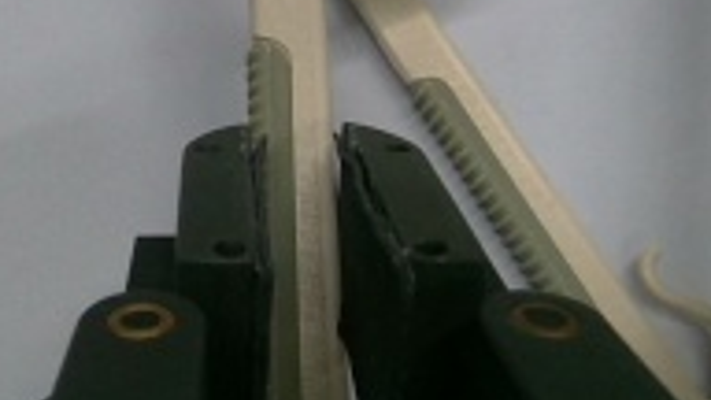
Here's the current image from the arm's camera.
Depth to the spot at (457, 61), please. Reply in plain English.
=> From the viewpoint of this photo, the spot at (457, 61) is 14.3 cm away.
Depth to the spot at (190, 379), please. Reply in plain English.
=> From the viewpoint of this photo, the spot at (190, 379) is 6.4 cm away.
Depth to the spot at (542, 161), please. Reply in plain English.
=> From the viewpoint of this photo, the spot at (542, 161) is 14.3 cm away.
Depth to the spot at (601, 20), please. Reply in plain English.
=> From the viewpoint of this photo, the spot at (601, 20) is 15.4 cm away.
